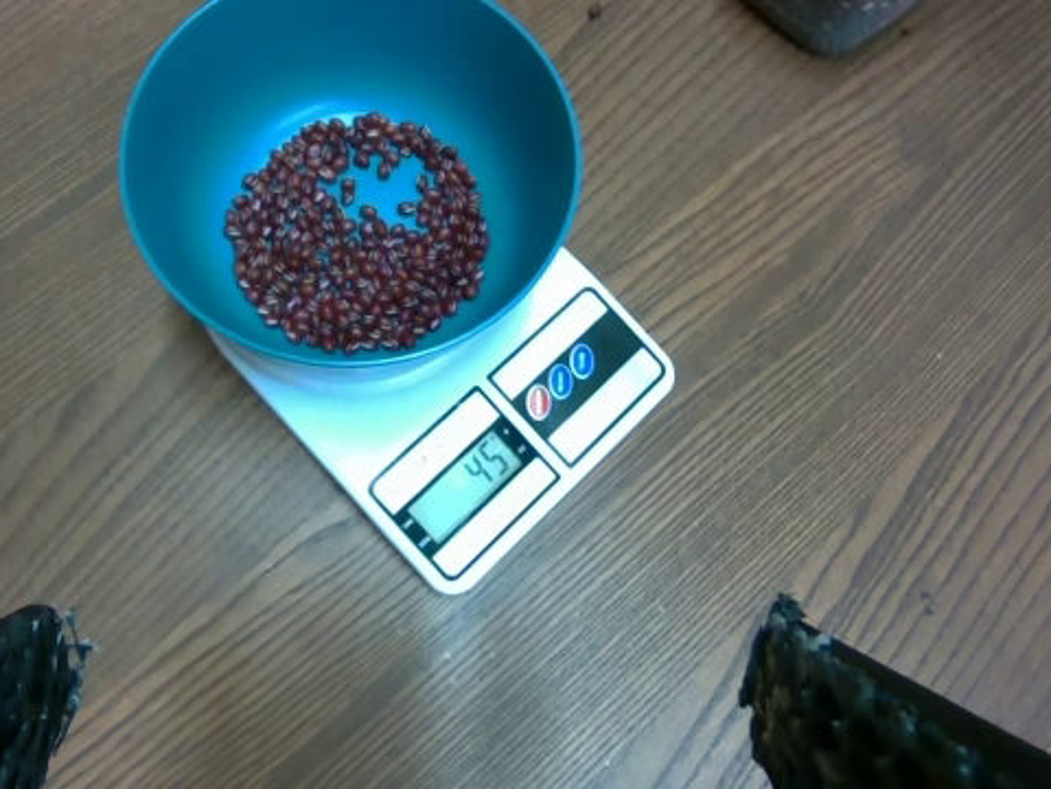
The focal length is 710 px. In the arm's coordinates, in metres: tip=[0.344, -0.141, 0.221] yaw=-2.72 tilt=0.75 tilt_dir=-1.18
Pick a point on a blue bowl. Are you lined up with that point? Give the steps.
Blue bowl: pixel (200, 132)
Going straight down, the gripper lands at: (401, 622)
Error right in the image ≈ -0.087 m
Error up in the image ≈ 0.194 m
Image right, in the arm's axes = (cos(yaw), sin(yaw)) = (cos(-2.72), sin(-2.72)) = (-0.912, -0.409)
Image up, in the arm's axes = (-sin(yaw), cos(yaw)) = (0.409, -0.912)
Move = error right × image right + error up × image up = -0.087 × (-0.912, -0.409) + 0.194 × (0.409, -0.912) = (0.159, -0.141) m
Target = tip + move = (0.344, -0.141) + (0.159, -0.141) = (0.503, -0.282) m
Length of the move = √(0.159² + (-0.141)²) = 0.213 m
Lined up (within 0.02 m)? 0.213 ≥ 0.02, so no
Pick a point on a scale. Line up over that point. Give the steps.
Scale: pixel (614, 307)
Going straight down, the gripper lands at: (401, 622)
Error right in the image ≈ 0.097 m
Error up in the image ≈ 0.142 m
Image right, in the arm's axes = (cos(yaw), sin(yaw)) = (cos(-2.72), sin(-2.72)) = (-0.912, -0.409)
Image up, in the arm's axes = (-sin(yaw), cos(yaw)) = (0.409, -0.912)
Move = error right × image right + error up × image up = 0.097 × (-0.912, -0.409) + 0.142 × (0.409, -0.912) = (-0.030, -0.169) m
Target = tip + move = (0.344, -0.141) + (-0.030, -0.169) = (0.314, -0.310) m
Length of the move = √((-0.030)² + (-0.169)²) = 0.172 m
Already lined up (within 0.02 m)? 0.172 ≥ 0.02, so no
